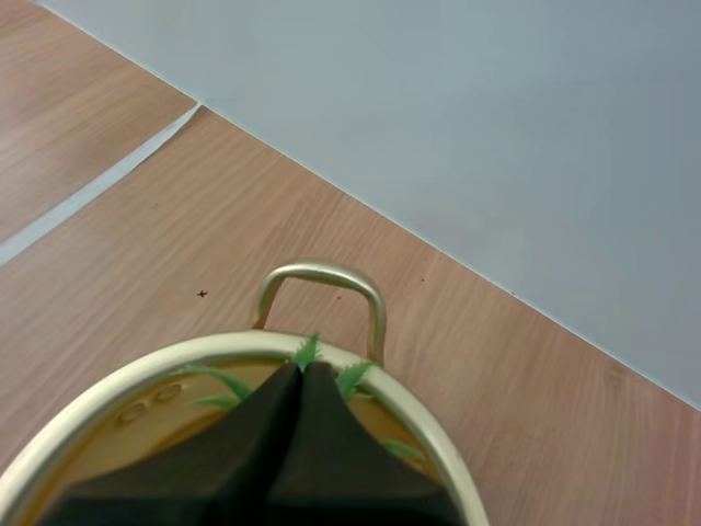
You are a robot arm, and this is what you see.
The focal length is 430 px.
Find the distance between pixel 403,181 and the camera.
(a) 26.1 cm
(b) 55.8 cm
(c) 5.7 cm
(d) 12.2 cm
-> (a) 26.1 cm
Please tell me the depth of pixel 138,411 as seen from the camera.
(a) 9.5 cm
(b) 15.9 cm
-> (b) 15.9 cm
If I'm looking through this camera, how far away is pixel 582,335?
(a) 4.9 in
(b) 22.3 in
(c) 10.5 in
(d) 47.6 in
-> (c) 10.5 in
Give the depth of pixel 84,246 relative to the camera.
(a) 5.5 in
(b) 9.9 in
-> (b) 9.9 in
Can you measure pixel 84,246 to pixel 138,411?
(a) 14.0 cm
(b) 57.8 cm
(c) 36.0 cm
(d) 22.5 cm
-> (a) 14.0 cm
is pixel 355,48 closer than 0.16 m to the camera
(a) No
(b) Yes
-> (a) No
